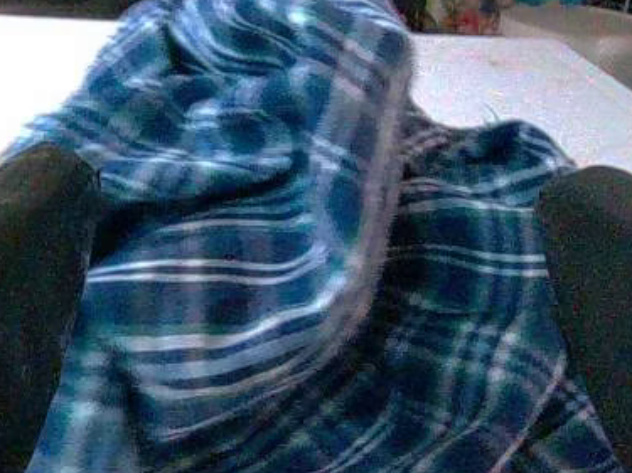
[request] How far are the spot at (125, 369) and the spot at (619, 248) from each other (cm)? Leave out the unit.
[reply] 8.9
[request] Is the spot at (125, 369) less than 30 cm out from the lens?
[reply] Yes.
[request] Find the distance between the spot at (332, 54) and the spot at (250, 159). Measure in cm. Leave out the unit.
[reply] 2.9
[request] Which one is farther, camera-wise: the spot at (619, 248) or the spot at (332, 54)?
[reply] spot at (332, 54)
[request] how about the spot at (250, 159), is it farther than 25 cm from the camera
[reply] No.
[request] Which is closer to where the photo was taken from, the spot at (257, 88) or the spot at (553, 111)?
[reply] spot at (257, 88)
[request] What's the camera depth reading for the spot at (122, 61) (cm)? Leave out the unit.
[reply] 18.8
